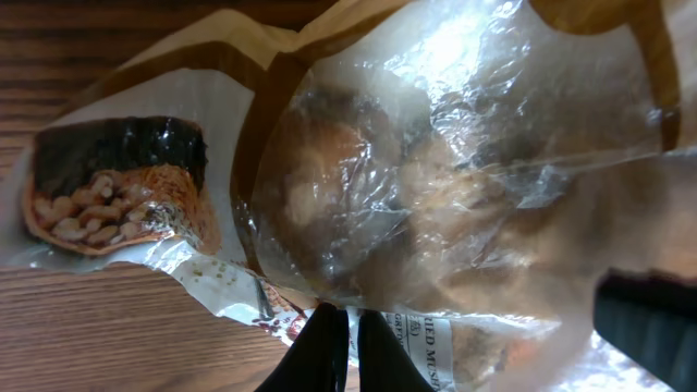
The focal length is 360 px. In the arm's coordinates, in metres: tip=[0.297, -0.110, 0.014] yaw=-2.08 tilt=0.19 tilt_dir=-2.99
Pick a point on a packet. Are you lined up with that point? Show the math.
Packet: at (412, 161)
Where the gripper would land: (346, 322)
Gap right in the image ~ 0.017 m
Gap up in the image ~ 0.039 m
Image right, in the arm's axes = (cos(yaw), sin(yaw)) = (cos(-2.08), sin(-2.08)) = (-0.487, -0.873)
Image up, in the arm's axes = (-sin(yaw), cos(yaw)) = (0.873, -0.487)
Move = gap right * image right + gap up * image up = 0.017 * (-0.487, -0.873) + 0.039 * (0.873, -0.487) = (0.026, -0.034) m
New position = tip + move = (0.297, -0.110) + (0.026, -0.034) = (0.323, -0.144) m
Length of the move = sqrt(0.026**2 + (-0.034)**2) = 0.043 m
Lined up (within 0.02 m)? 0.043 >= 0.02, so no
